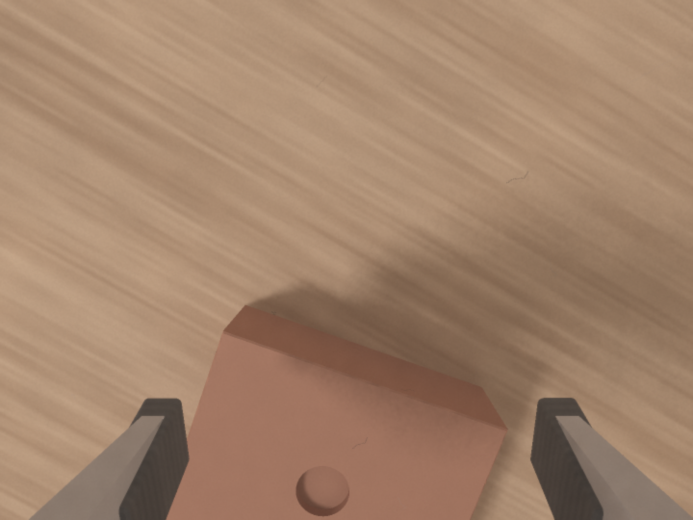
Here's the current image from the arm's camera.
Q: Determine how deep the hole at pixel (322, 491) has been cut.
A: 0.4 cm.
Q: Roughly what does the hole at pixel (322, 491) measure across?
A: 1.5 cm.
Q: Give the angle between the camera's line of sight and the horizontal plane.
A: 82 degrees.
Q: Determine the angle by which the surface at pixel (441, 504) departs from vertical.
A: 90 degrees.
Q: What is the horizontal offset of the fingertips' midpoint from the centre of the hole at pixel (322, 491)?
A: 3.7 cm.
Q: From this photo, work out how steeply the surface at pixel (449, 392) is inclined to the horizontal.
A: 90 degrees.
